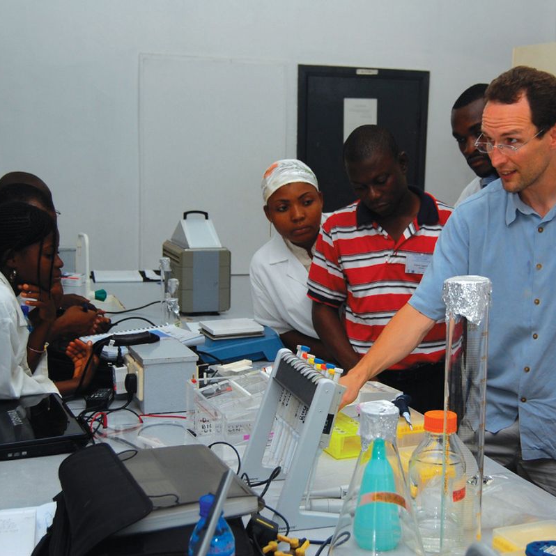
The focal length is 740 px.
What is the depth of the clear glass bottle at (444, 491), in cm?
123.0
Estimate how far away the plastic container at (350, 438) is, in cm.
166.5
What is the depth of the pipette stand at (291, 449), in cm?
137.6
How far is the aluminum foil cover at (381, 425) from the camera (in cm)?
109.5
